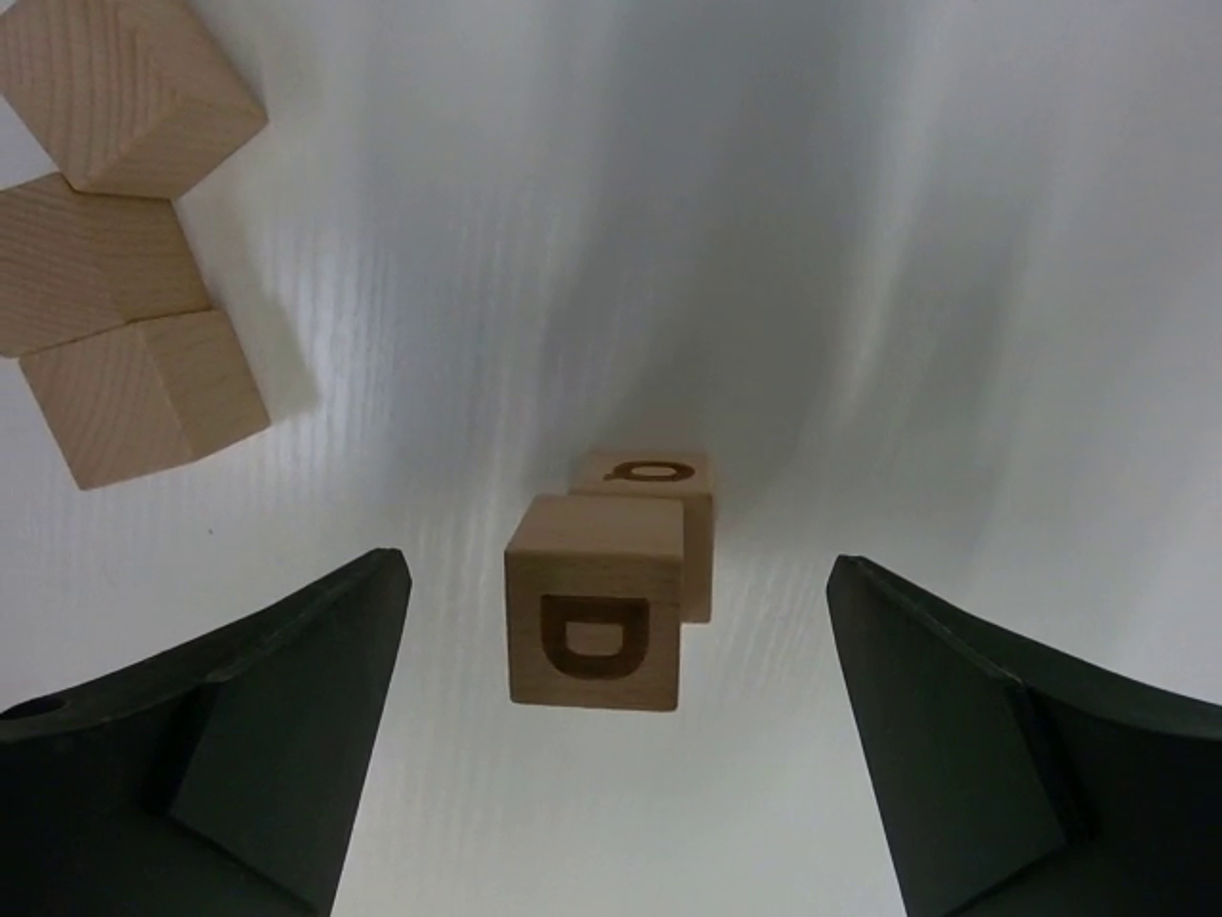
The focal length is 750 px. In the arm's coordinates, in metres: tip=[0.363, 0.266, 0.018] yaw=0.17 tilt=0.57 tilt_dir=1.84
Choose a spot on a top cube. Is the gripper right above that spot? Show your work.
Top cube: pixel (125, 86)
Going straight down, the gripper lands at: (610, 576)
Offset right in the picture ≈ -0.089 m
Offset up in the picture ≈ 0.091 m
Picture right, in the arm's axes = (cos(yaw), sin(yaw)) = (cos(0.17), sin(0.17)) = (0.986, 0.169)
Picture up, in the arm's axes = (-sin(yaw), cos(yaw)) = (-0.169, 0.986)
Move = offset right × picture right + offset up × picture up = -0.089 × (0.986, 0.169) + 0.091 × (-0.169, 0.986) = (-0.103, 0.075) m
Goal = tip + move = (0.363, 0.266) + (-0.103, 0.075) = (0.260, 0.341) m
Distance to move = √((-0.103)² + 0.075²) = 0.127 m
Lined up (within 0.02 m)? 0.127 ≥ 0.02, so no
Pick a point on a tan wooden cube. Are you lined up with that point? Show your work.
Tan wooden cube: pixel (592, 564)
Going straight down, the gripper lands at: (610, 576)
Offset right in the picture ≈ -0.002 m
Offset up in the picture ≈ 0.013 m
Picture right, in the arm's axes = (cos(yaw), sin(yaw)) = (cos(0.17), sin(0.17)) = (0.986, 0.169)
Picture up, in the arm's axes = (-sin(yaw), cos(yaw)) = (-0.169, 0.986)
Move = offset right × picture right + offset up × picture up = -0.002 × (0.986, 0.169) + 0.013 × (-0.169, 0.986) = (-0.004, 0.012) m
Goal = tip + move = (0.363, 0.266) + (-0.004, 0.012) = (0.359, 0.278) m
Distance to move = √((-0.004)² + 0.012²) = 0.013 m
Lined up (within 0.02 m)? 0.013 < 0.02, so yes
